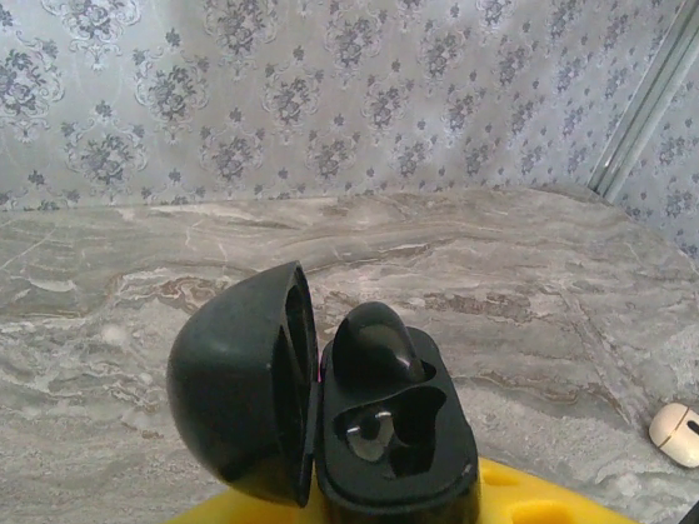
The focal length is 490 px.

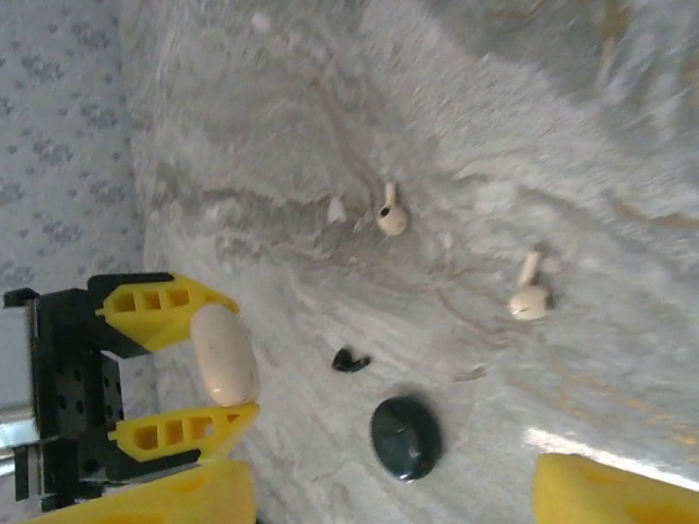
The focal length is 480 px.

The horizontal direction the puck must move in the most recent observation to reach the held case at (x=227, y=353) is left.
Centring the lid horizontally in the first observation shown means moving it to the right.
